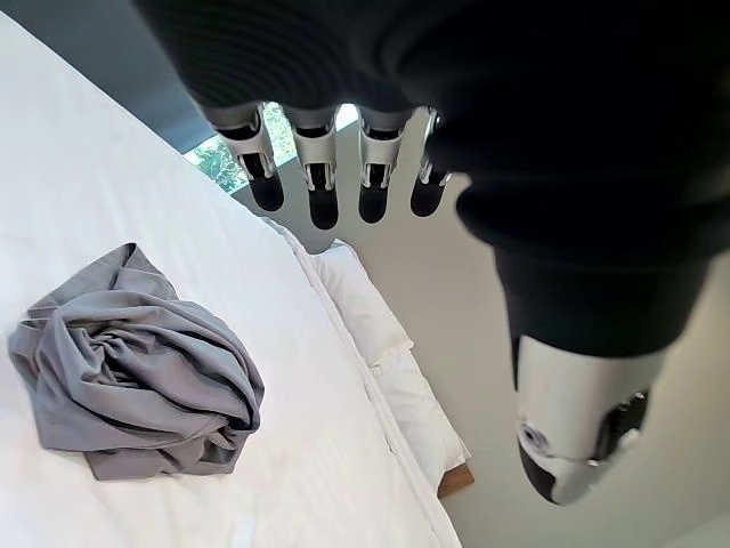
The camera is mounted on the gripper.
distance from camera to the spot at (100, 154) ... 42.8 cm
lens-to-spot at (382, 88) distance ... 7.3 cm
the spot at (447, 335) or the spot at (495, 191) in front ... the spot at (495, 191)
the spot at (281, 70)/the spot at (435, 411) farther from lens ... the spot at (435, 411)
the spot at (537, 362) z distance from camera ... 8.1 cm
3D distance between the spot at (281, 70) and the spot at (447, 335) ... 142.3 cm
